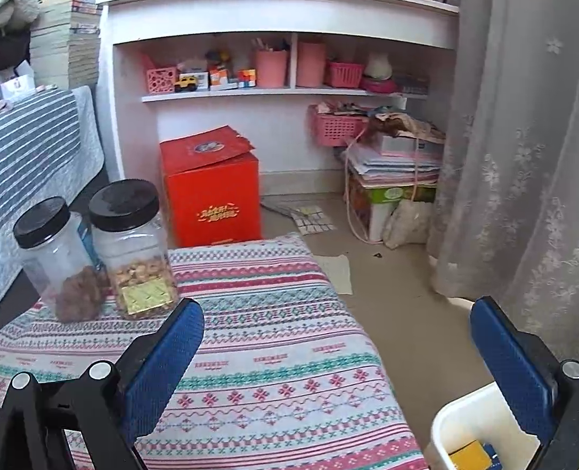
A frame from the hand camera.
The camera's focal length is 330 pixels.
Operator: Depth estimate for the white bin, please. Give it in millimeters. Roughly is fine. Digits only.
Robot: 315
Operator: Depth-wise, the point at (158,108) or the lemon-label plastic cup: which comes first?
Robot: No lemon-label plastic cup in view
